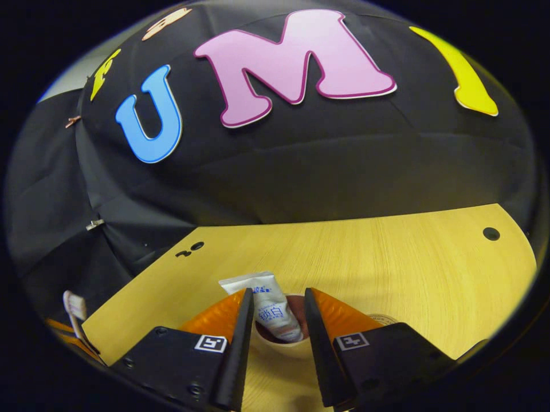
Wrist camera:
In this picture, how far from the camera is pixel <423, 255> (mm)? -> It's roughly 243 millimetres from the lens.
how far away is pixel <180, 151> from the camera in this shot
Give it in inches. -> It's roughly 17.0 inches from the lens.
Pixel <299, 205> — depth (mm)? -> I'd estimate 460 millimetres.
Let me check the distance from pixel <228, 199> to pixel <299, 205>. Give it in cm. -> It comes to 20.1 centimetres.
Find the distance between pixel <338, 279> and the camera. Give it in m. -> Pixel <338, 279> sits about 0.281 metres away.
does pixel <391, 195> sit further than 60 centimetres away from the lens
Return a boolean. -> false
